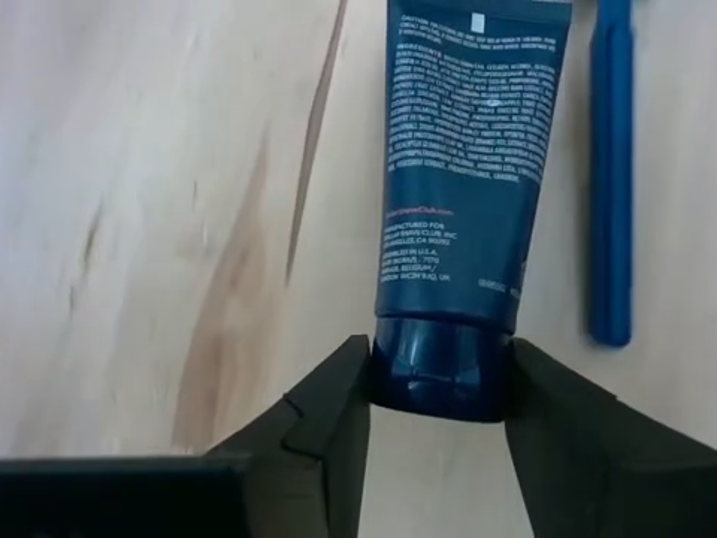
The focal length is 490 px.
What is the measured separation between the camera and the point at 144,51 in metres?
0.15

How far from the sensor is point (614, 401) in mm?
72

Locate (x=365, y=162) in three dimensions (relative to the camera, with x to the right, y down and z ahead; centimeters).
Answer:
(0.2, -3.3, 14.9)

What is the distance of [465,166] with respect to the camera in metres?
0.10

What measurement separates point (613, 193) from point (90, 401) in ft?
0.52

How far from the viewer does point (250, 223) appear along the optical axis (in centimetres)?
14.7

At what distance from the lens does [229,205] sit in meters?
0.15

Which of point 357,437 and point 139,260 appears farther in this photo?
point 139,260

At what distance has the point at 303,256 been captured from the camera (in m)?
0.15

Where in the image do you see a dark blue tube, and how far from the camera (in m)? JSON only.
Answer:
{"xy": [463, 195], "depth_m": 0.095}

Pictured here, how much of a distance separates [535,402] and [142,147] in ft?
0.43

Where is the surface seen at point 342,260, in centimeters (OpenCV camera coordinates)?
(-0.4, -0.2, 14.6)

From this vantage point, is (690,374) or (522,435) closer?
(522,435)

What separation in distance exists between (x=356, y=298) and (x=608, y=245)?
0.240ft

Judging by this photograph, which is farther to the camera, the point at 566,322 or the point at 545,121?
the point at 566,322

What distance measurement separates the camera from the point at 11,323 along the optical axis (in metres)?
0.14

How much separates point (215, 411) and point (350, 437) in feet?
0.26

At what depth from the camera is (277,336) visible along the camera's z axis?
5.65 inches

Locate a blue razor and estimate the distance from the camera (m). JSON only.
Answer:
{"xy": [610, 171], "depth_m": 0.130}
